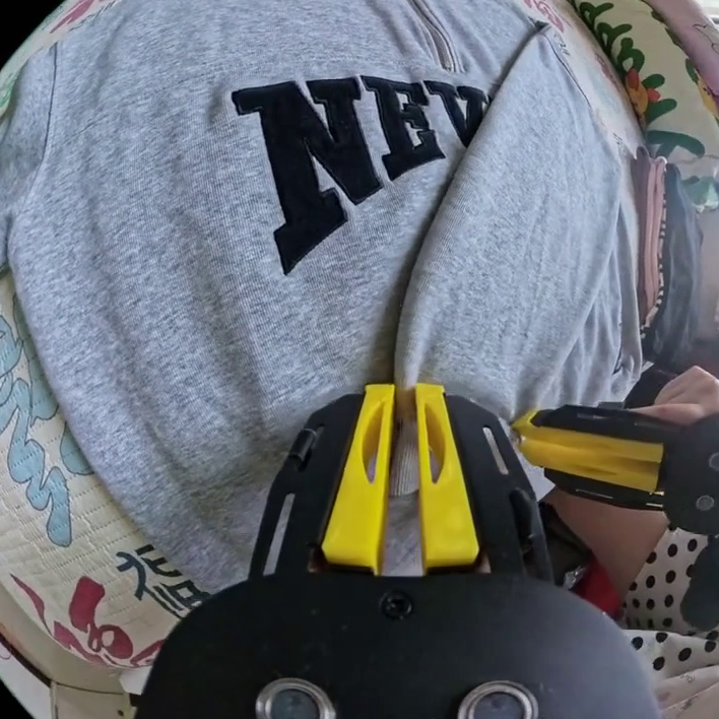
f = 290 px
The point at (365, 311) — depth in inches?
The depth is 8.0 in.
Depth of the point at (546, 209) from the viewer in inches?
The depth is 9.8 in.
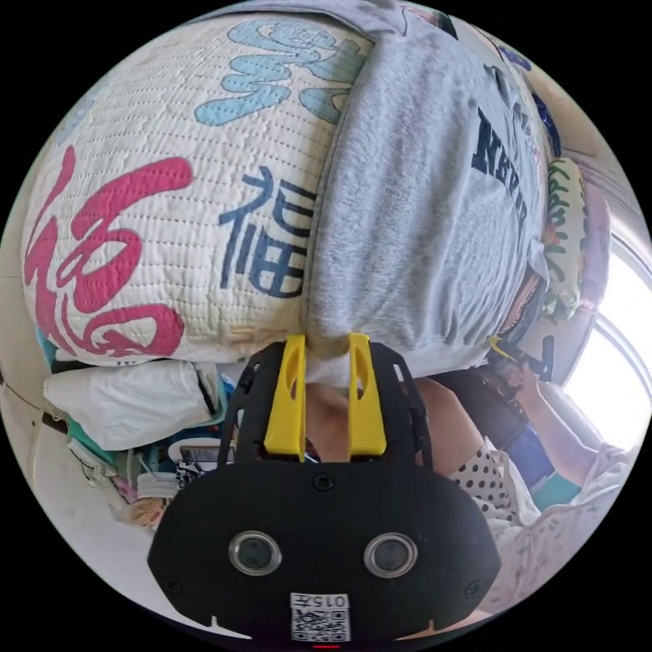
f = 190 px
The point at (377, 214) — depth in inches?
The depth is 6.1 in.
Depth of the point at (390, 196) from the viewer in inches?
The depth is 5.9 in.
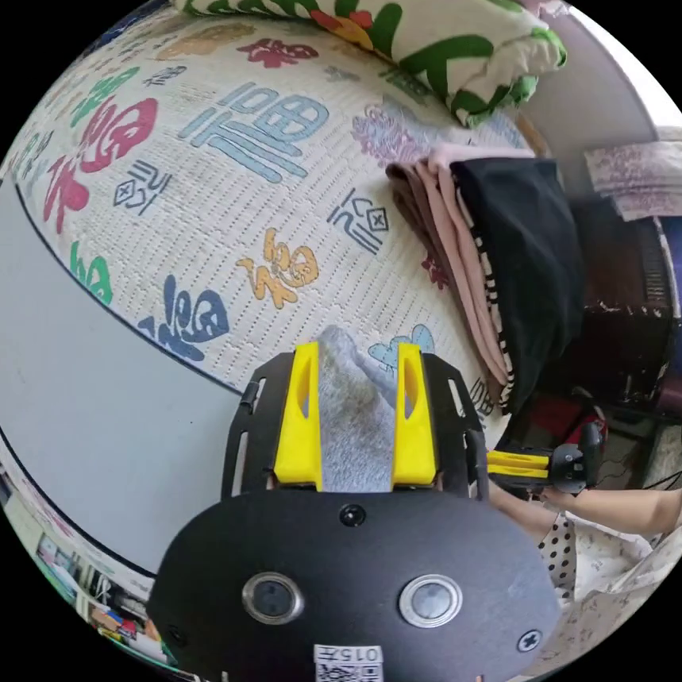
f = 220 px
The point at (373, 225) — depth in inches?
The depth is 10.8 in.
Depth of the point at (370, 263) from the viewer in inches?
The depth is 11.0 in.
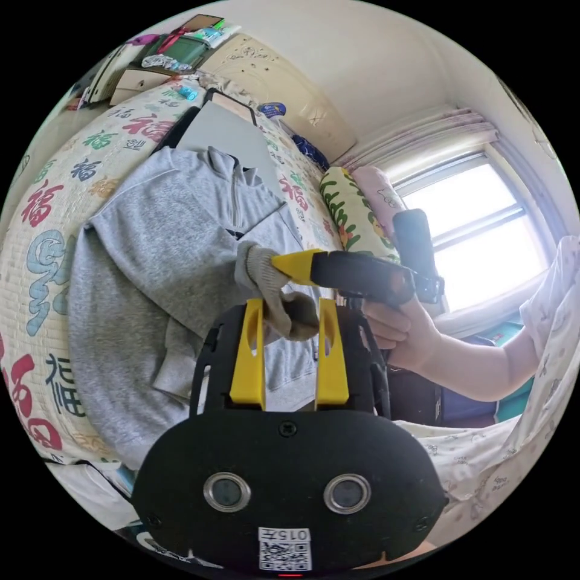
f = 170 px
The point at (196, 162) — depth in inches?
The depth is 16.0 in.
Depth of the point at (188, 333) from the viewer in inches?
The depth is 11.4 in.
